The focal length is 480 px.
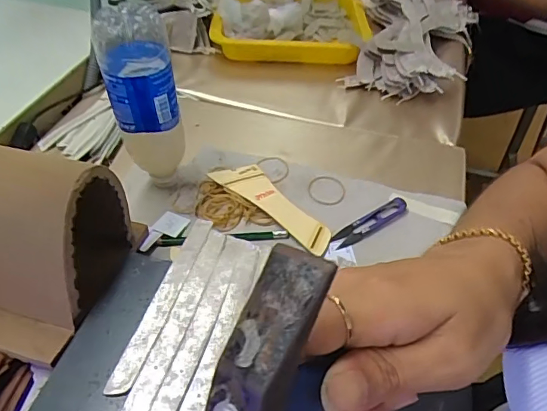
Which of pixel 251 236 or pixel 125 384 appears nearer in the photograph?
pixel 125 384

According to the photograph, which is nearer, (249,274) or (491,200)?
(491,200)

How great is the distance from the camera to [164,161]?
51.2 cm

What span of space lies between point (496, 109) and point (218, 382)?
112.8cm

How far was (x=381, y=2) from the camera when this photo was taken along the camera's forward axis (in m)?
0.835

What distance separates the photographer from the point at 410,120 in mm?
667

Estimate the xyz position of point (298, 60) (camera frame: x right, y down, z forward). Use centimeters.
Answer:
(4.0, -22.7, 74.9)

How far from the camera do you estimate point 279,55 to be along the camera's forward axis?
2.428 feet

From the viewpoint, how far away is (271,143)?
24.07 inches

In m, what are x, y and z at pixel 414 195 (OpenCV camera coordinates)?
(0.163, -0.012, 0.554)

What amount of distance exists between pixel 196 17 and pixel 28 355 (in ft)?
1.796

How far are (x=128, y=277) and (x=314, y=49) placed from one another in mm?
469

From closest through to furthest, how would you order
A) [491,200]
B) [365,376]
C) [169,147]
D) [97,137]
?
[365,376]
[491,200]
[169,147]
[97,137]

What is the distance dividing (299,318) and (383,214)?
40.8 cm

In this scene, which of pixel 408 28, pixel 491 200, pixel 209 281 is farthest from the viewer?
pixel 408 28

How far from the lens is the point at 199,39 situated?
29.50 inches

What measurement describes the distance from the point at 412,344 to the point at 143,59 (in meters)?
0.386

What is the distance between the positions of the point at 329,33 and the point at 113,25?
19.33 inches

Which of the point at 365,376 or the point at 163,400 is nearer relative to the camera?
the point at 365,376

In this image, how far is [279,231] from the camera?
0.506m

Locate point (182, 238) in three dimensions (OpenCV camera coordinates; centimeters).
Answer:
(-9.4, 3.4, 49.4)

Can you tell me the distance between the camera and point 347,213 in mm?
528

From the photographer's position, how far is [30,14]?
28.98 inches
